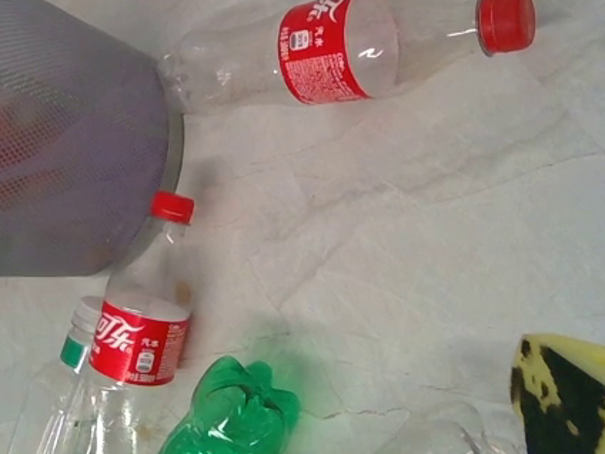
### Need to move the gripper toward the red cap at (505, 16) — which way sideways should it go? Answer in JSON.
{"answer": "right"}

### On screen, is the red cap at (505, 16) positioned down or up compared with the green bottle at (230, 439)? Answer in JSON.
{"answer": "up"}

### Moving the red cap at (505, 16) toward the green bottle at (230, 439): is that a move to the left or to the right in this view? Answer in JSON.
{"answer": "left"}

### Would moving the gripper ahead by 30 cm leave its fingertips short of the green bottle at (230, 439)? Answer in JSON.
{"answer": false}

